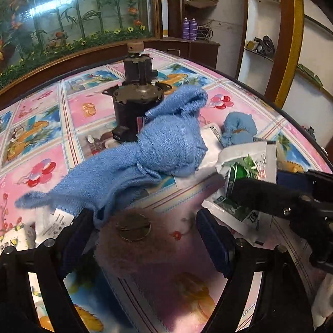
From the lens, the blue towel @ (152, 146) is about 12 cm away.
Of the surface at (228, 45) and the patterned tablecloth @ (32, 143), the lower depth value goes to the patterned tablecloth @ (32, 143).
Between the surface at (187, 155) and the surface at (74, 130), the one that comes first in depth is the surface at (187, 155).
